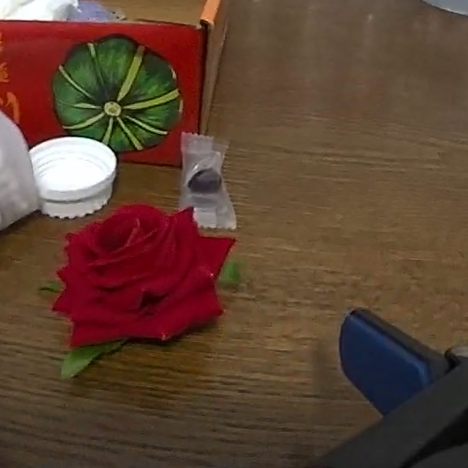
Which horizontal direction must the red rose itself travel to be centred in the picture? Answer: right
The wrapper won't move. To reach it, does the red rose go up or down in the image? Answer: up
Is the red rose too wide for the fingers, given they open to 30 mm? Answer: Yes.
